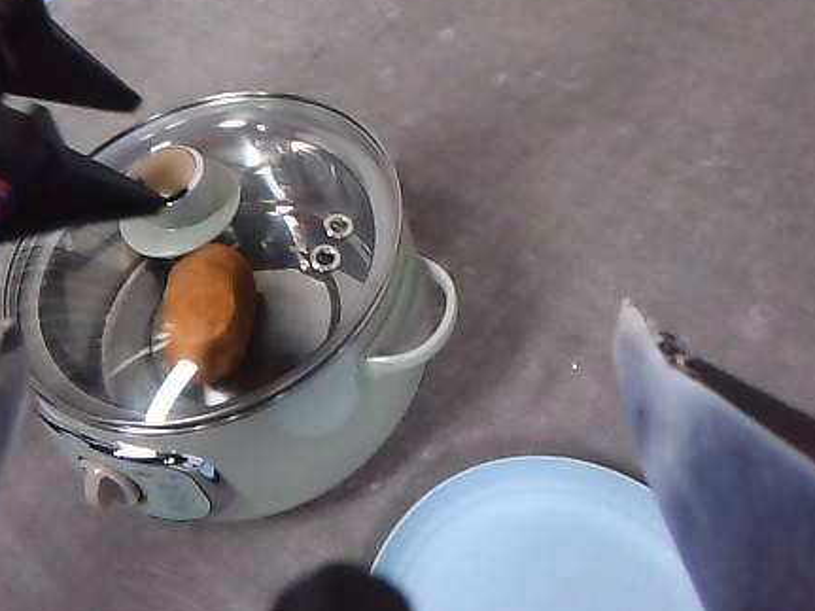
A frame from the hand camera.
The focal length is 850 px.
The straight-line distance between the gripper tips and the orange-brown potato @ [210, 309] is 37.7 cm.
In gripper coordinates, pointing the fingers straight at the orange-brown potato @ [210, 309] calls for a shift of 6.9 cm left and 17.9 cm down.
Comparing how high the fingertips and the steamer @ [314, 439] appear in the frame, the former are higher.
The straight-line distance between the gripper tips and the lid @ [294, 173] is 43.4 cm.
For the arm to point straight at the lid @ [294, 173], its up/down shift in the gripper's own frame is 12.8 cm down.
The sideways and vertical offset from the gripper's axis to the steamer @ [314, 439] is 0.7 cm left and 22.2 cm down.
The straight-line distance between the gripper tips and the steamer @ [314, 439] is 34.1 cm.
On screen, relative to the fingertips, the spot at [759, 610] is lower.
